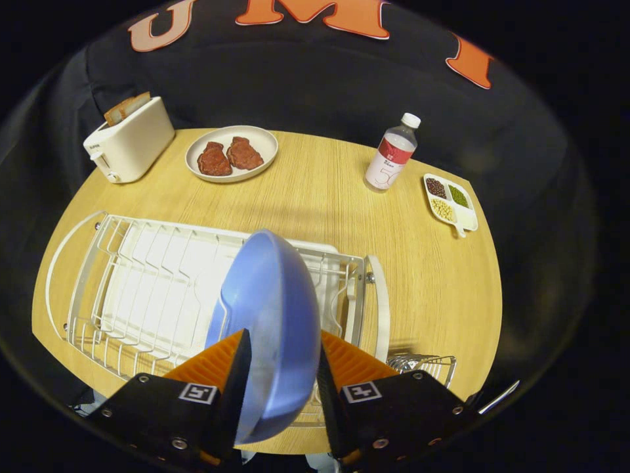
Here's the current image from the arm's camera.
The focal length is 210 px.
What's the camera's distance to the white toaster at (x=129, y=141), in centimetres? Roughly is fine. About 25 cm.
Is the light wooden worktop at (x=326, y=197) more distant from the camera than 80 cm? No.
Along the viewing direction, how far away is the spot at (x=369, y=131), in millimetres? About 493 mm.
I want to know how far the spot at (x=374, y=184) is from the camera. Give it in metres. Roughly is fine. About 0.39 m.
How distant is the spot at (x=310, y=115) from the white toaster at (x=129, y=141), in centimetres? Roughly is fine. About 43 cm.
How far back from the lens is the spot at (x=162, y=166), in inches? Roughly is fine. About 14 in.
